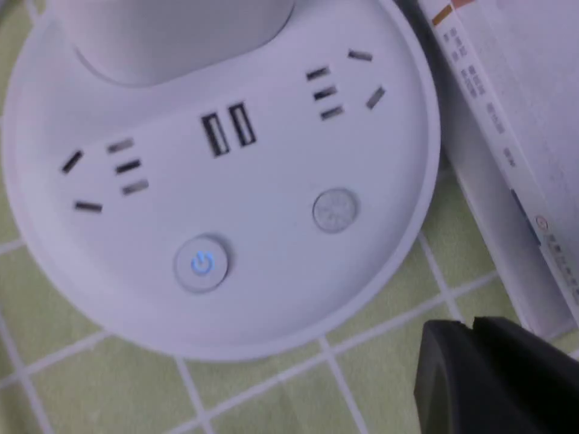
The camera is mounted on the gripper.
> Camera distance of the blue-lit power button near <200, 258>? No need to be exact.
0.16 m.
